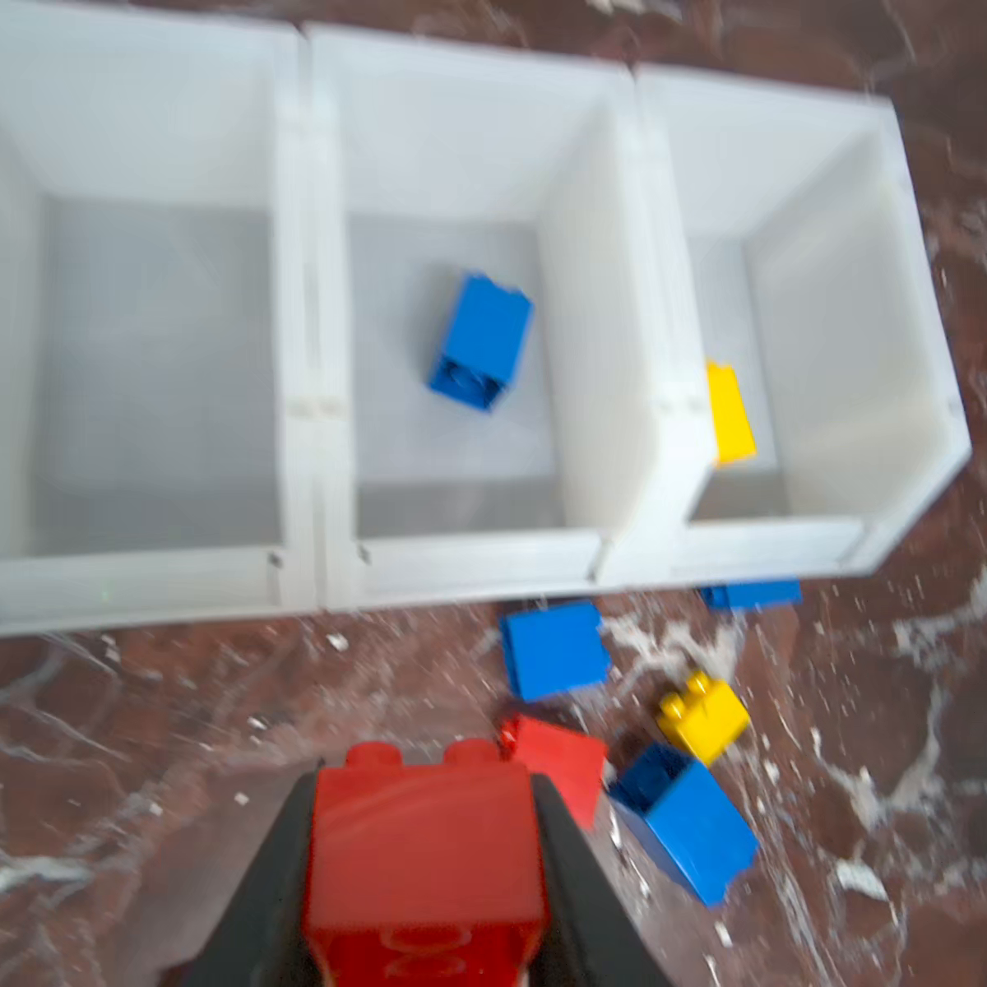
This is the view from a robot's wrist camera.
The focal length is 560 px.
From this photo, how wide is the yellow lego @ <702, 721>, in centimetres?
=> Probably around 3.5 cm.
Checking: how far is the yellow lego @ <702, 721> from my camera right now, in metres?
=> The depth is 0.237 m.
